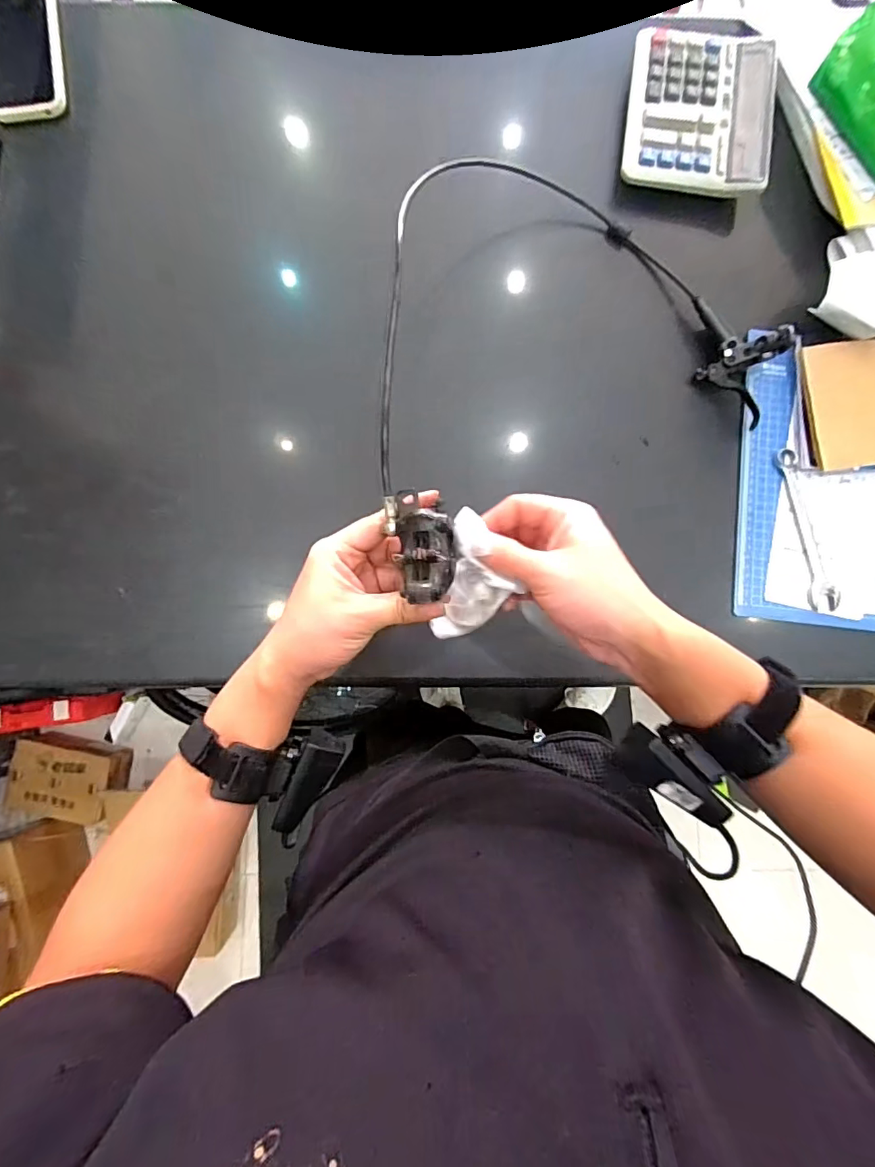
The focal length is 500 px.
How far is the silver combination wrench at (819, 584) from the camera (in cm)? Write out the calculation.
Edges: (778, 453), (831, 614)
Actual size across the line of sight ~ 17.8 cm
Size in pixels = sqrt((831 - 778)**2 + (614 - 453)**2) = 169 px
Distance = focal length * actual size / size in pixels = 500 * 17.8 / 169 = 52.7 cm
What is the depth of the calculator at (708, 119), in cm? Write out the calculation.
Edges: (695, 19), (695, 195)
Actual size across the line of sight ~ 19.4 cm
Size in pixels = 195 - 19 = 176 px
Distance = focal length * actual size / size in pixels = 500 * 19.4 / 176 = 55.1 cm
